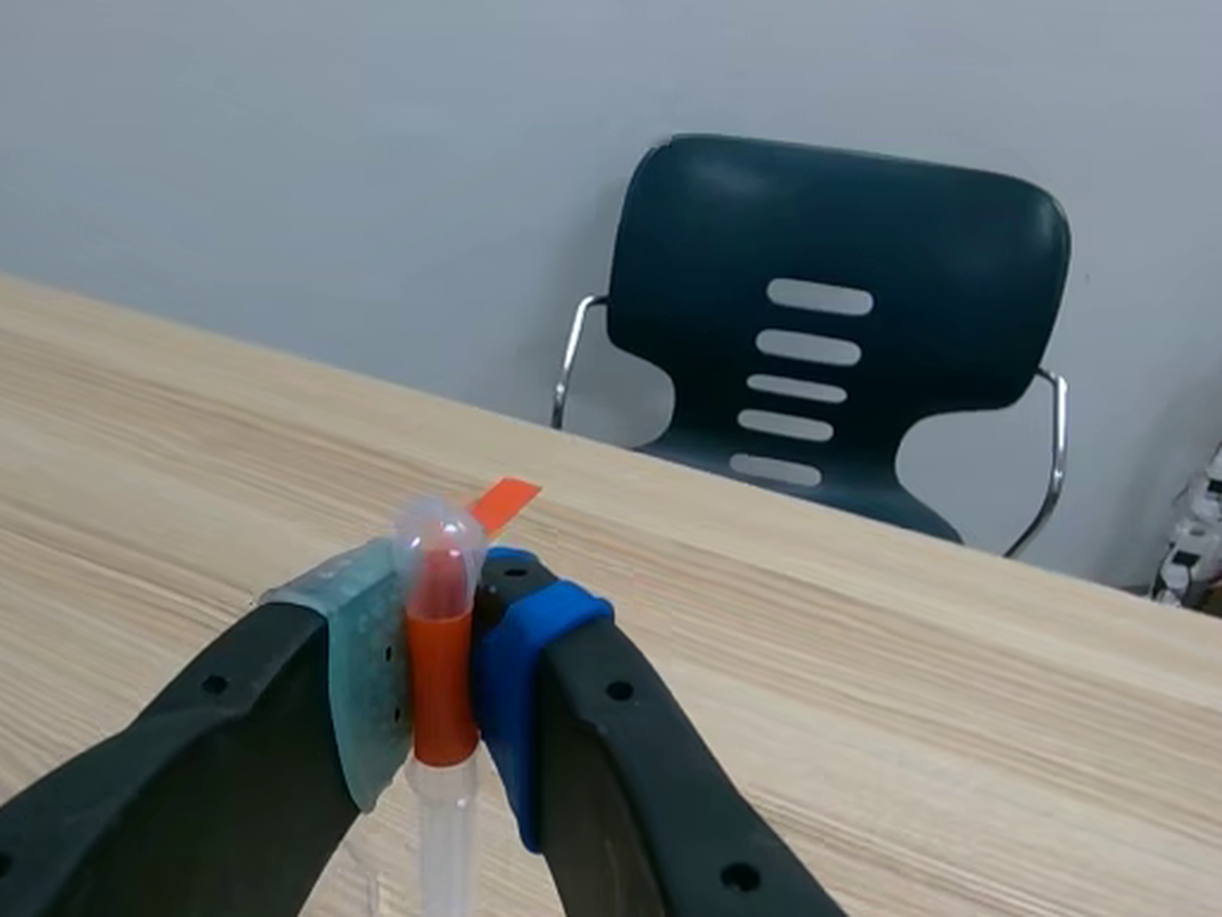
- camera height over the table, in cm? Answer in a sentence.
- It's 20.3 centimeters up.
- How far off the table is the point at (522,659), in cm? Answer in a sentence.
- It's 14.3 centimeters up.
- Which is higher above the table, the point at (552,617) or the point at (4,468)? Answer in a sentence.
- It's the point at (552,617).
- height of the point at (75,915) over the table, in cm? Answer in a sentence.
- Its height is 14.6 centimeters.
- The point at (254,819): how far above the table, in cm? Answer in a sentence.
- Its height is 13.5 centimeters.
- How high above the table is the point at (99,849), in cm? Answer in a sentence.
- It's 14.8 centimeters up.
